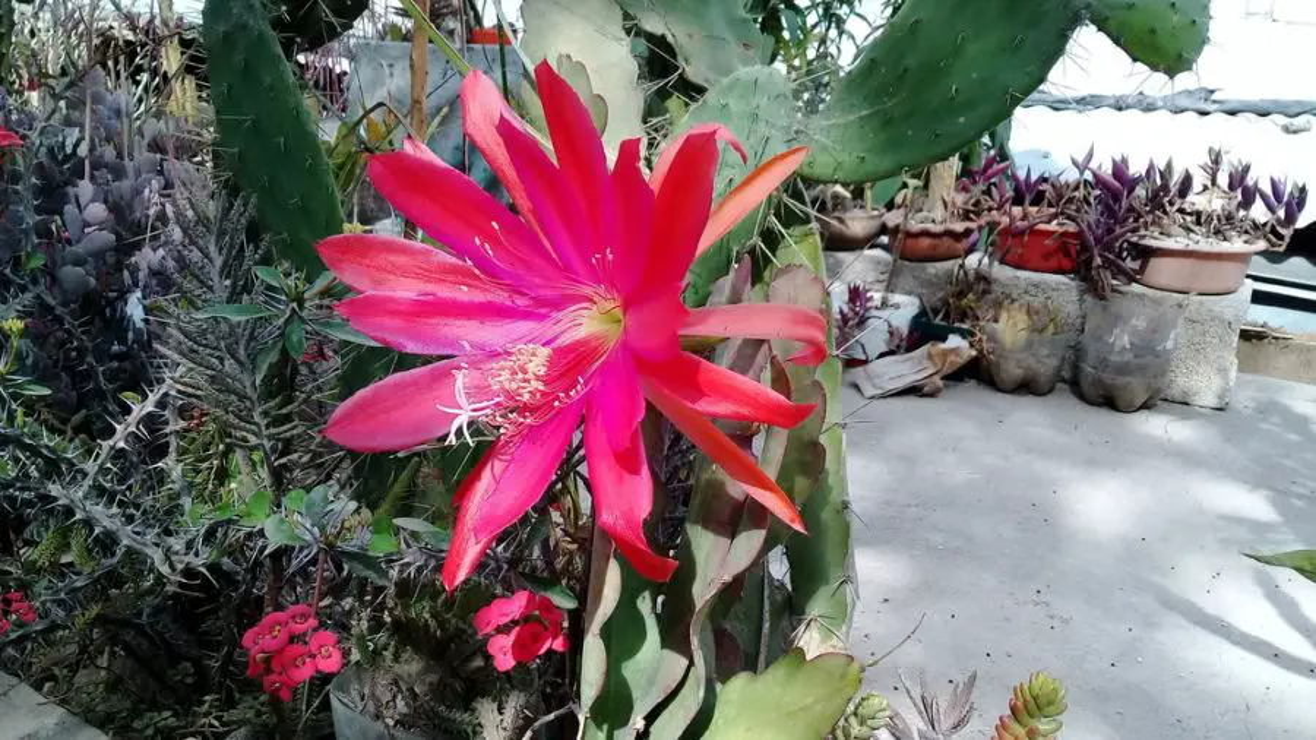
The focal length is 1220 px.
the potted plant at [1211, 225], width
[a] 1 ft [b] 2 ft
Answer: [a]
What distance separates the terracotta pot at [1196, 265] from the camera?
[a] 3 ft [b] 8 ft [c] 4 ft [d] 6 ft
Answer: [b]
